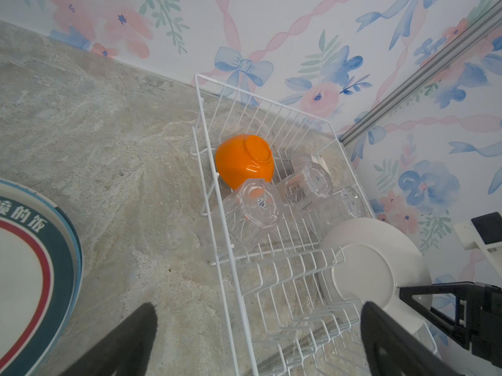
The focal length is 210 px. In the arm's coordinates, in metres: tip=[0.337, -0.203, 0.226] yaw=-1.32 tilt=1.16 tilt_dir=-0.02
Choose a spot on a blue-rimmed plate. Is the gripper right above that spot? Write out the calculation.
Blue-rimmed plate: pixel (22, 249)
Spot straight below the gripper: (158, 340)
Gap right in the picture ≈ -0.141 m
Gap up in the picture ≈ 0.062 m
Picture right, in the arm's axes = (cos(yaw), sin(yaw)) = (cos(-1.32), sin(-1.32)) = (0.248, -0.969)
Picture up, in the arm's axes = (-sin(yaw), cos(yaw)) = (0.969, 0.248)
Move = gap right × picture right + gap up × picture up = -0.141 × (0.248, -0.969) + 0.062 × (0.969, 0.248) = (0.025, 0.152) m
Target = tip + move = (0.337, -0.203) + (0.025, 0.152) = (0.362, -0.051) m
Length of the move = √(0.025² + 0.152²) = 0.154 m
Lined up (within 0.02 m)? 0.154 ≥ 0.02, so no
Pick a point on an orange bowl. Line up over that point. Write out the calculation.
Orange bowl: pixel (243, 154)
Spot straight below the gripper: (158, 340)
Gap right in the picture ≈ 0.057 m
Gap up in the picture ≈ 0.240 m
Picture right, in the arm's axes = (cos(yaw), sin(yaw)) = (cos(-1.32), sin(-1.32)) = (0.248, -0.969)
Picture up, in the arm's axes = (-sin(yaw), cos(yaw)) = (0.969, 0.248)
Move = gap right × picture right + gap up × picture up = 0.057 × (0.248, -0.969) + 0.240 × (0.969, 0.248) = (0.247, 0.004) m
Target = tip + move = (0.337, -0.203) + (0.247, 0.004) = (0.584, -0.199) m
Length of the move = √(0.247² + 0.004²) = 0.247 m
Lined up before moving (within 0.02 m)? 0.247 ≥ 0.02, so no
